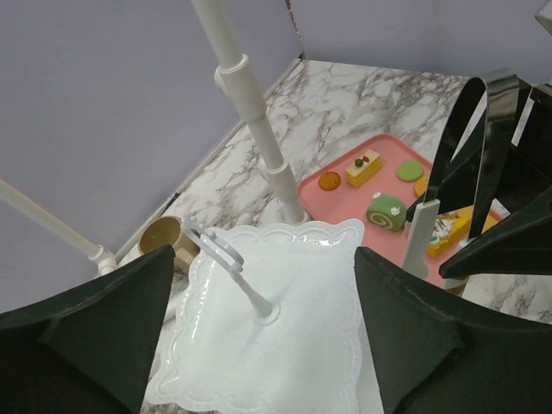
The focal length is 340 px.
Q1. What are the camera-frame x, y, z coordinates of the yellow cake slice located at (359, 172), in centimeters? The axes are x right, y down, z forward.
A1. [14.0, -6.8, 58.8]

